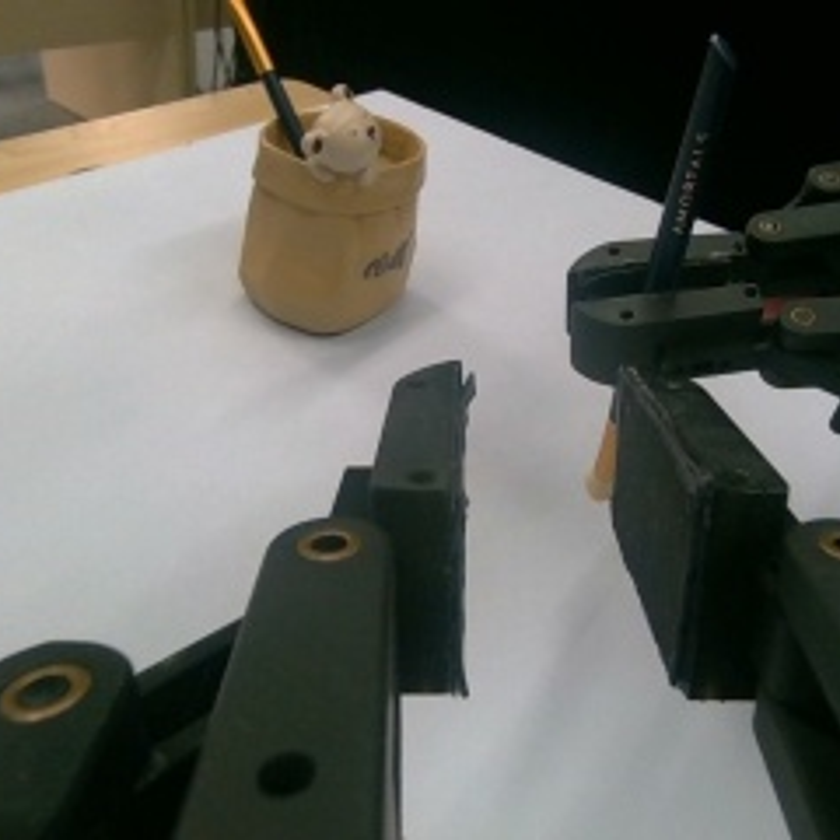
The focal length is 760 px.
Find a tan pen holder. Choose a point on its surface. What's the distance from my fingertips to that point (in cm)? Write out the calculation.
Where the fingertips would meet: pixel (532, 433), depth ≈ 11.2 cm
Tan pen holder: pixel (330, 218), depth ≈ 31.5 cm
Ahead = object depth − fingertip depth = 31.5 − 11.2 = 20.3 cm
Right of the fingertips ≈ -6.6 cm
Down from the fingertips ≈ -8.5 cm
Straight-line distance = √(ahead² + right² + down²) = √(20.3² + (-6.6)² + (-8.5)²) = 23.0 cm
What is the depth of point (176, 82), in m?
1.778
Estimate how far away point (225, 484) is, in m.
0.272
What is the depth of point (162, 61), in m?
1.749
